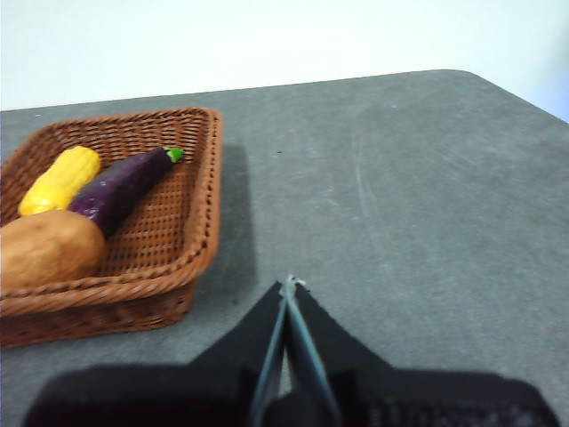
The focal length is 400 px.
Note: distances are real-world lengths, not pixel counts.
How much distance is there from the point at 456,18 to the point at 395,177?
43.7 centimetres

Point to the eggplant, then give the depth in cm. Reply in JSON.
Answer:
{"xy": [123, 187], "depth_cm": 33.8}

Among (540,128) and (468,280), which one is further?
(540,128)

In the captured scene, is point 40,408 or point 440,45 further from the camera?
point 440,45

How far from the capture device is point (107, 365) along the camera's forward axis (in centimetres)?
25.0

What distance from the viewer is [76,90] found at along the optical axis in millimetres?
677

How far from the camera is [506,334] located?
0.838 ft

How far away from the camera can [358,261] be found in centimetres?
31.8

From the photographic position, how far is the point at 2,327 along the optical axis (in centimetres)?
23.8

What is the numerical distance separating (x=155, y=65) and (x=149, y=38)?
0.04 metres

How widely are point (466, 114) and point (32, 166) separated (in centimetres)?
52.8

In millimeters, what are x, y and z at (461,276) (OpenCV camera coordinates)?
(127, 48, 299)

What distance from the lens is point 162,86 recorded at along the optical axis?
2.276ft

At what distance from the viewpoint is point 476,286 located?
0.951ft

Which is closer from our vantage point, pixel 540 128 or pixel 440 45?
pixel 540 128

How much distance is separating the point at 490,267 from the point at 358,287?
10.3 centimetres

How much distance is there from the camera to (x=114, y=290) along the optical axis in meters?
0.22

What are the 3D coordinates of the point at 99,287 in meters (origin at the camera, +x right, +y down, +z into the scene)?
(-0.105, 0.041, 0.221)
